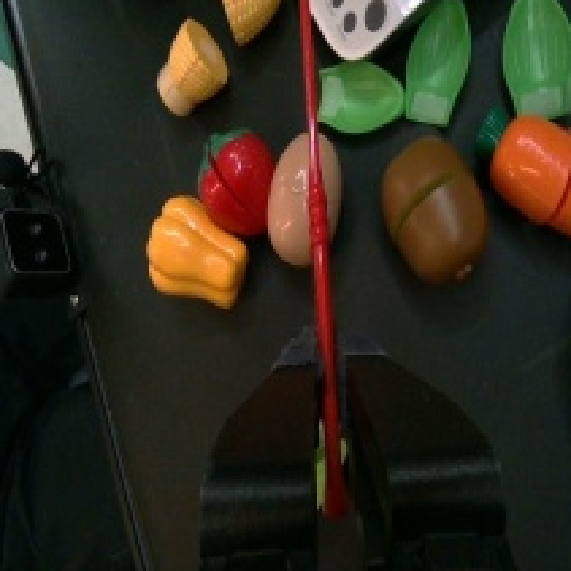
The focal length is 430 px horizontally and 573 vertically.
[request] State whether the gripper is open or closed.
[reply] The gripper is nearly closed, with its jaws around a thin red object.
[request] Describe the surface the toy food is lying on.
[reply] A flat black surface
[request] Estimate the distance that separates the strawberry at (x=236, y=179) and pixel (x=201, y=358). Answer in millimetres.
[reply] 102
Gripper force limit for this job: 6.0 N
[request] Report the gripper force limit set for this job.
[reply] The gripper force limit is 6.0 N.
[request] Tell me the distance from the camera to the strawberry at (x=236, y=179). Answer in millimetres.
[reply] 251
[request] Is it more than 200 millimeters from the camera to pixel (x=201, y=358)? Write 1 for yes and 0 for no.
[reply] 1
[request] Of the two, pixel (x=255, y=315) and pixel (x=20, y=52), which one is farther back?
[reply] pixel (x=20, y=52)
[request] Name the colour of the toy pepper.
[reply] Yellow-orange
